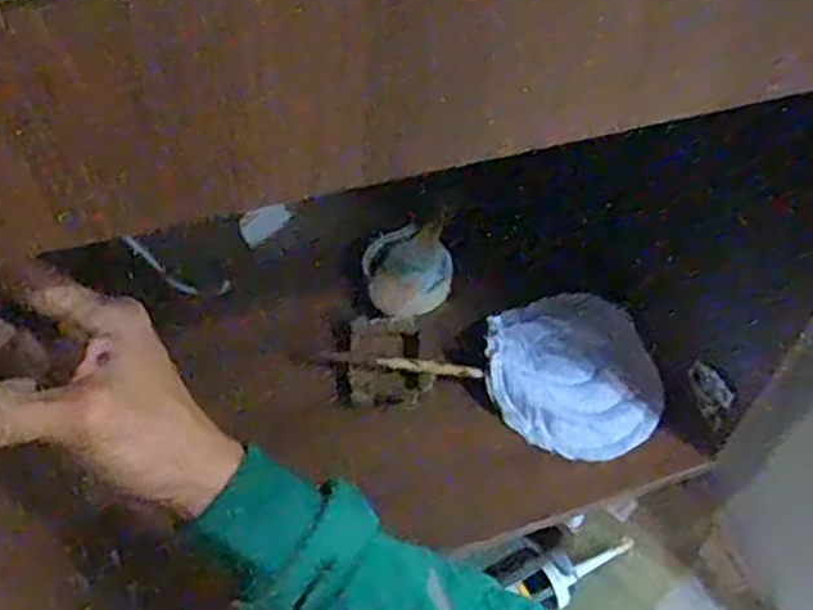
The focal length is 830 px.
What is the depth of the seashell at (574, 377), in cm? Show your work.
Endpoints: (484, 383), (663, 383)
Actual size ≈ 15.9 cm
Size in pixels = 663 - 484 = 179 px
Depth = focal length * actual size / size in pixels = 830 * 15.9 / 179 = 73.7 cm
